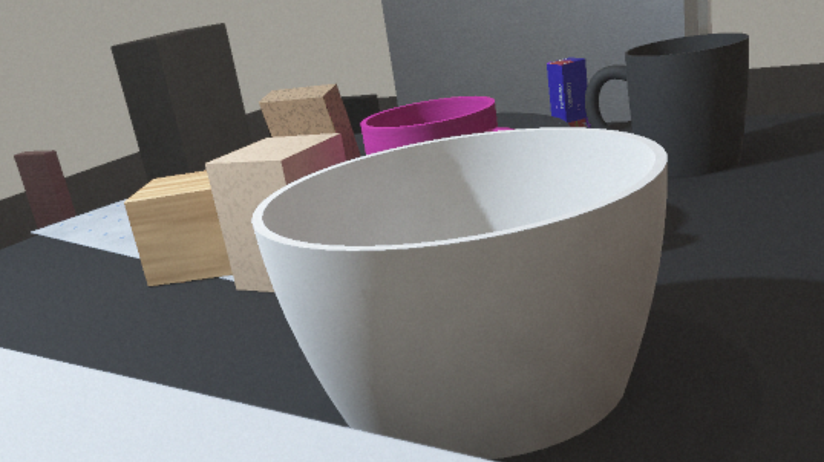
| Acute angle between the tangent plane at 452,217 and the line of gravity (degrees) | 10 |
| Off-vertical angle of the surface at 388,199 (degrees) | 7 |
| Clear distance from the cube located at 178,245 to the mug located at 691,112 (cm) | 26 |
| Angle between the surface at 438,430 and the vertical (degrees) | 17 |
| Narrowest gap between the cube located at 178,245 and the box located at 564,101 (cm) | 29 |
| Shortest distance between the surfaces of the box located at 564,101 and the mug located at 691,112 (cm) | 8 |
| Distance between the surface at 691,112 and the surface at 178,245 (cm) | 34 |
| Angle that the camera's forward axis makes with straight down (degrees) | 73 |
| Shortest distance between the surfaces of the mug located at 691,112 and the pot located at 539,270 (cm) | 21 |
